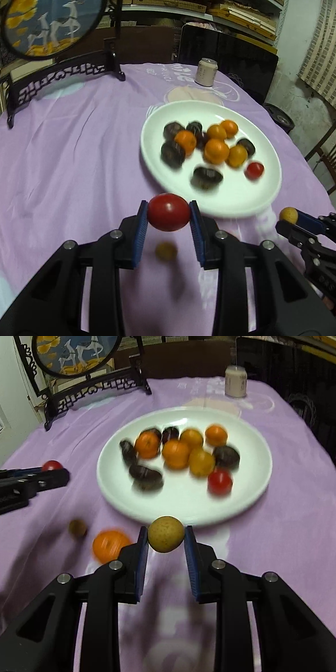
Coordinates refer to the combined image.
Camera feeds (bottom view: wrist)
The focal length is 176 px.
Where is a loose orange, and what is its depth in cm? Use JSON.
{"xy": [110, 545], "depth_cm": 16.1}
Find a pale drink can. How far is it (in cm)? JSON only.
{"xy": [235, 381], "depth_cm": 39.3}
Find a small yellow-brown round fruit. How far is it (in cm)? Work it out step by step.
Position in the image: (166, 534)
Endpoints: (151, 546), (179, 521)
Size in the image = sqrt((179 - 151)^2 + (546 - 521)^2) = 38 px
Real size: about 2.5 cm
Depth = focal length * real size / size in the image = 176 * 2.5 / 38 = 11.6 cm
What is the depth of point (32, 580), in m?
0.161
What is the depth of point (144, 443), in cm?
25.8
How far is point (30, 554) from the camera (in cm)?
18.5
